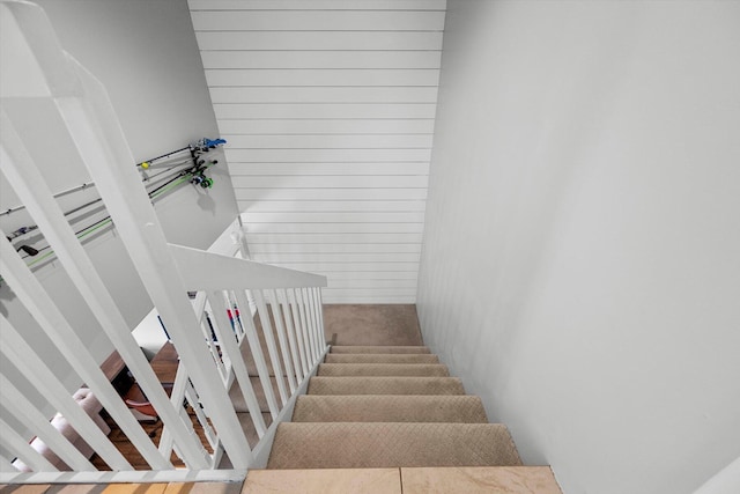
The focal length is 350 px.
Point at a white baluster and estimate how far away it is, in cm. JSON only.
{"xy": [236, 358], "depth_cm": 120.8}
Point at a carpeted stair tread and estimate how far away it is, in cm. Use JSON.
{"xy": [390, 445], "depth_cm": 150.2}
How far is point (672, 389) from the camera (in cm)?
85.8
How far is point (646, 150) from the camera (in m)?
0.927
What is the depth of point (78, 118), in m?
0.694
